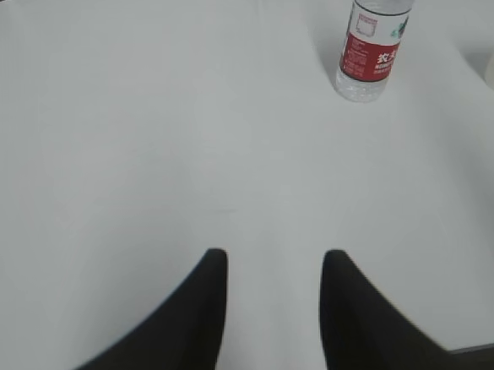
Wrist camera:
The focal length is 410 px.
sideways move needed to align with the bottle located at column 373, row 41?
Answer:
Roughly 10.5 cm to the right for the bottle located at column 373, row 41.
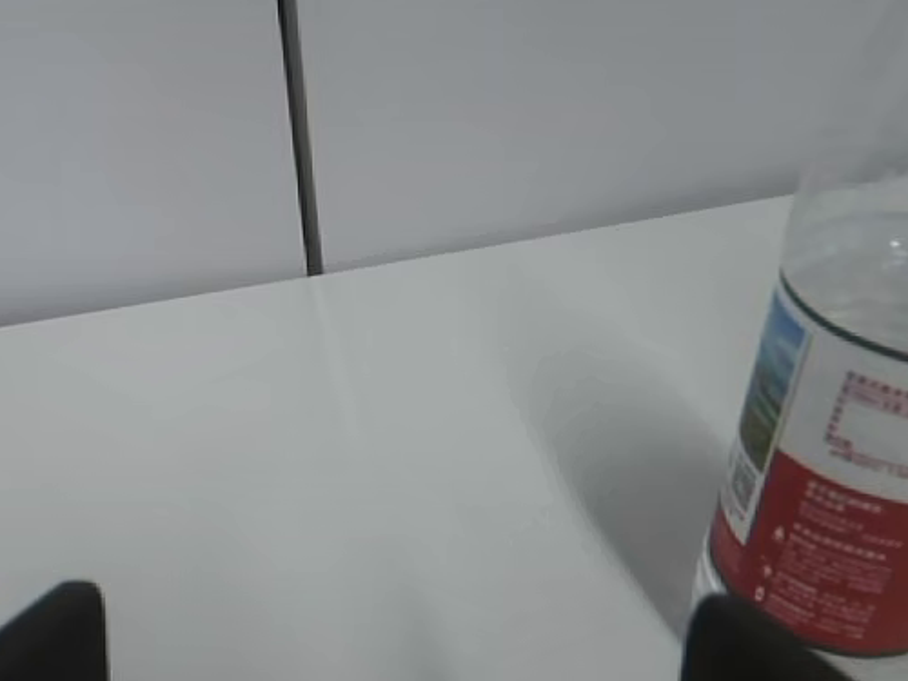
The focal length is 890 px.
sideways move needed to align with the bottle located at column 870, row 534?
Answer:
Roughly 10.5 cm to the right for the bottle located at column 870, row 534.
